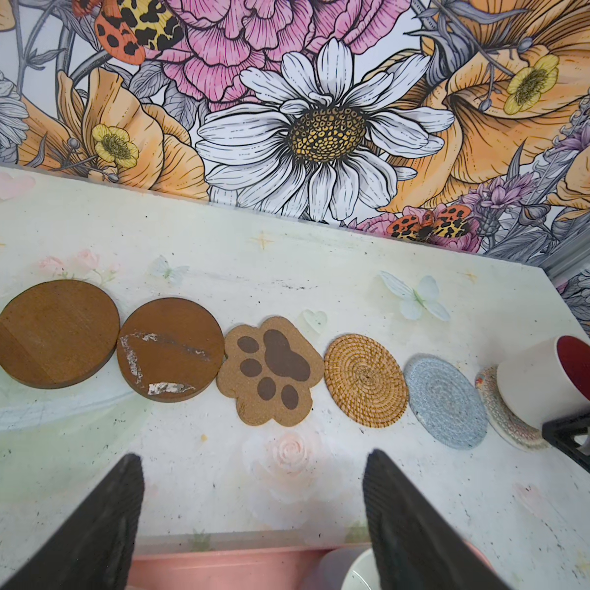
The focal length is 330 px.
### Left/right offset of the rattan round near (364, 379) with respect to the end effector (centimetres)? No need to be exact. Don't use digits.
thirteen centimetres to the right

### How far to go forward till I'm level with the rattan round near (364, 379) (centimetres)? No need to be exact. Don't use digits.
twenty-four centimetres

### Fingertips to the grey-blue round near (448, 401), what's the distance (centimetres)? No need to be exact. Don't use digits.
forty centimetres

